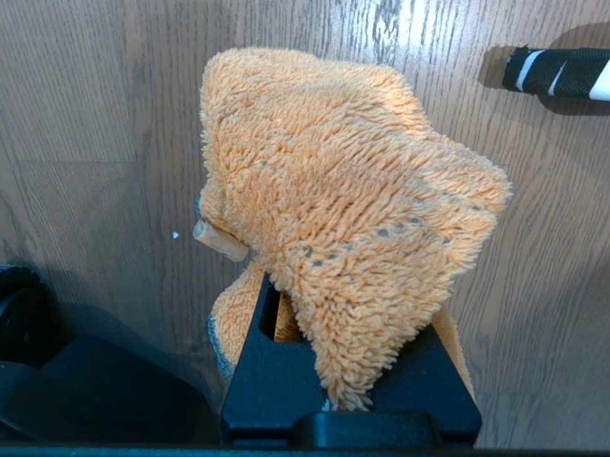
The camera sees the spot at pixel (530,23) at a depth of 0.356 meters.
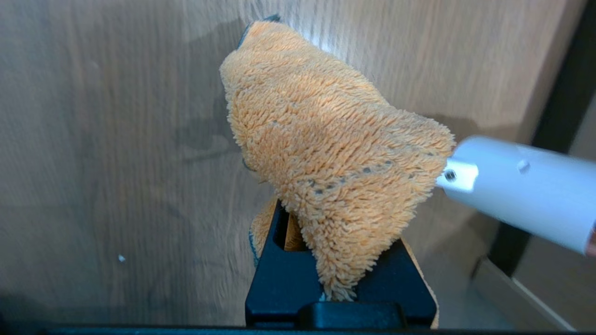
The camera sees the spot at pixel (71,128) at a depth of 0.337 meters.
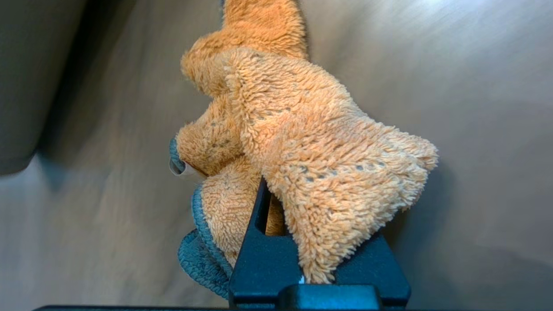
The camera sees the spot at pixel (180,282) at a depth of 0.208 meters.
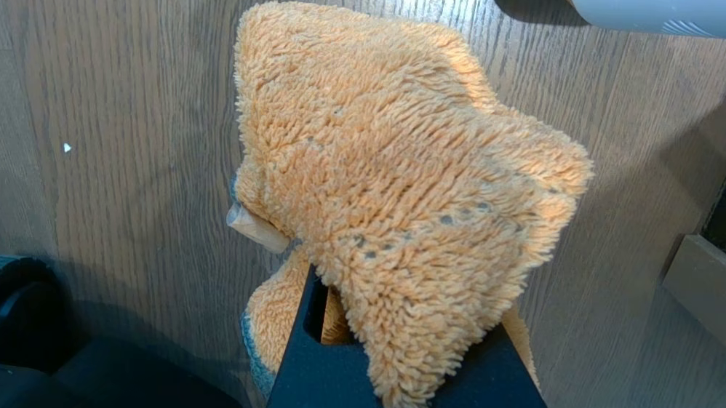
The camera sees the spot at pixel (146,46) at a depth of 0.383 meters.
